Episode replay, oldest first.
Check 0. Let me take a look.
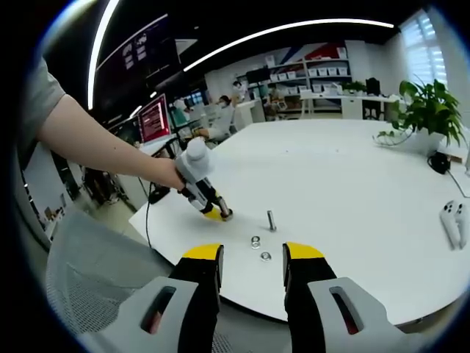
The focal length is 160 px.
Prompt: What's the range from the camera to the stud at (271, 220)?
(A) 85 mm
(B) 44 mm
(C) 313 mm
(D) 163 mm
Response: (C) 313 mm

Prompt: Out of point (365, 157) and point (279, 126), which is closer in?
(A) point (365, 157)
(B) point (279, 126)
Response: (A) point (365, 157)

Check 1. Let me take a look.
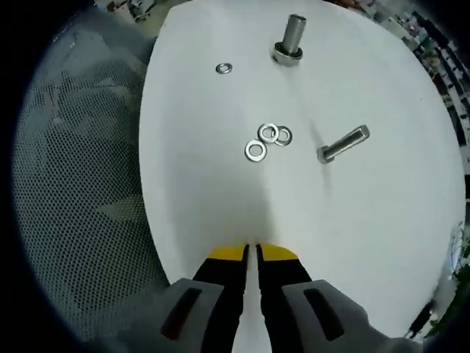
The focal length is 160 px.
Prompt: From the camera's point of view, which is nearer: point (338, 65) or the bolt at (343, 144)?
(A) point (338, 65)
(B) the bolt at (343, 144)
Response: (B) the bolt at (343, 144)

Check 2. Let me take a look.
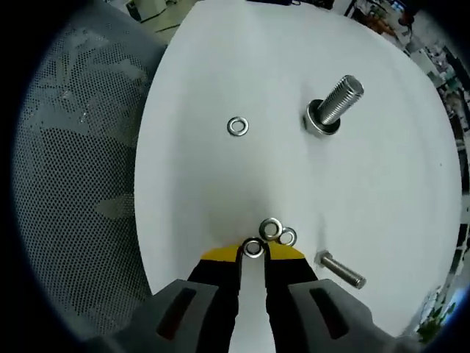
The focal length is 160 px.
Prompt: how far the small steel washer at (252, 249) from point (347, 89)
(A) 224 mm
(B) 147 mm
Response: (B) 147 mm

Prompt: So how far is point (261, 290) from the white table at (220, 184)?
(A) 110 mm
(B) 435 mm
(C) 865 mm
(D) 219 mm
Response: (A) 110 mm

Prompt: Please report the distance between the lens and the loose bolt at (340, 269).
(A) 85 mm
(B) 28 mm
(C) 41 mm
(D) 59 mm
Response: (A) 85 mm

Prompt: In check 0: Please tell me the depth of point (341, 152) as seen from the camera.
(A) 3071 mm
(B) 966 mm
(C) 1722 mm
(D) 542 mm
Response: (D) 542 mm

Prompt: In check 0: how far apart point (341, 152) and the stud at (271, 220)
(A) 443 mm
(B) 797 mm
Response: (A) 443 mm

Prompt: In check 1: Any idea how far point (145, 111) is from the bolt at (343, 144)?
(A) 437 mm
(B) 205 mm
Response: (B) 205 mm

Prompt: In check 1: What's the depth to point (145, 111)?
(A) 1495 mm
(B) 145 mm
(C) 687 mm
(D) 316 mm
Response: (B) 145 mm

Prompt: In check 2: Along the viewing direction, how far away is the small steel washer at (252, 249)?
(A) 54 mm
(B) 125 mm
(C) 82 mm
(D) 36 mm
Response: (B) 125 mm

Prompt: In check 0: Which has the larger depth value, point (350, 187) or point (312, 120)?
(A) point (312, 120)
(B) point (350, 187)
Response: (A) point (312, 120)

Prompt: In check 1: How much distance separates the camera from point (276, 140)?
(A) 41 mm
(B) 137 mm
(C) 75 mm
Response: (B) 137 mm

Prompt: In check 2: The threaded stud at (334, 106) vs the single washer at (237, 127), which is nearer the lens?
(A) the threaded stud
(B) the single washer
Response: (A) the threaded stud

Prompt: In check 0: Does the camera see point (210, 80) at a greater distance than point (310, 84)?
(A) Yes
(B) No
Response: (A) Yes

